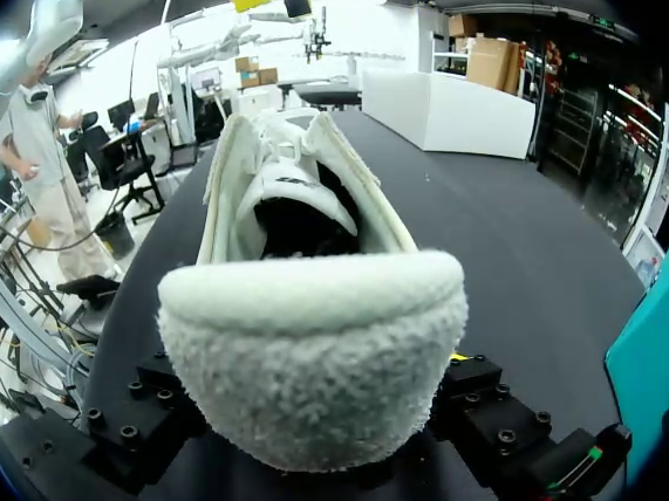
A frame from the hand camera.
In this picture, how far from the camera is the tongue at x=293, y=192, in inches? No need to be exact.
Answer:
I'd estimate 4 in.
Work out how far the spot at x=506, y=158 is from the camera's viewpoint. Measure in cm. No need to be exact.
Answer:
Somewhere near 42 cm.
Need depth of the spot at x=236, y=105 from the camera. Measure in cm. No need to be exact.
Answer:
Close to 341 cm.
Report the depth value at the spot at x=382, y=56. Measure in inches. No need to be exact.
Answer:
It's 122 in away.
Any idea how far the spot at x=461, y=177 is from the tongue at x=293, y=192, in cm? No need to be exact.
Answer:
roughly 31 cm
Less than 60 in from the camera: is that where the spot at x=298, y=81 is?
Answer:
No
